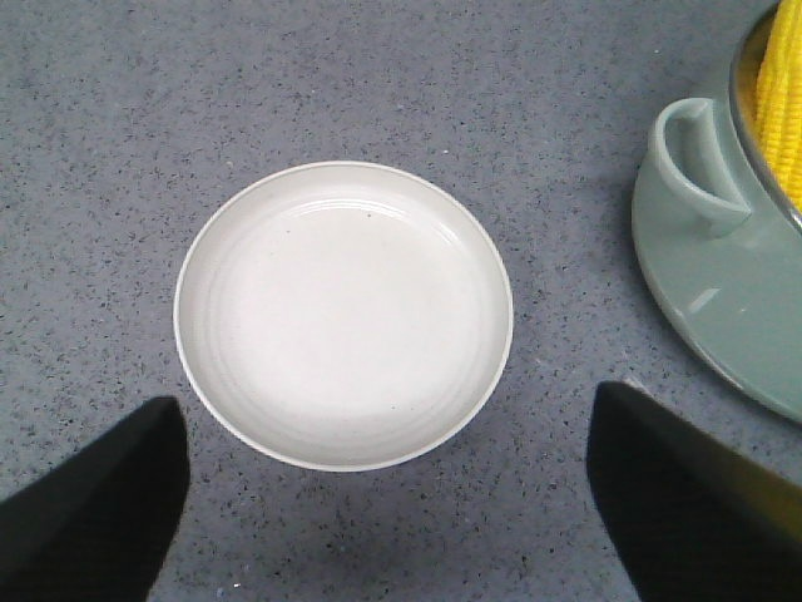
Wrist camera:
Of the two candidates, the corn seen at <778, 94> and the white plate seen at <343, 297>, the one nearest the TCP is the white plate.
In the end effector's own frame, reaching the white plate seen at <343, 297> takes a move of 2.2 cm to the left, 8.1 cm down and 24.5 cm forward.
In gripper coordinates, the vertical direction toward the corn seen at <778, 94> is up.
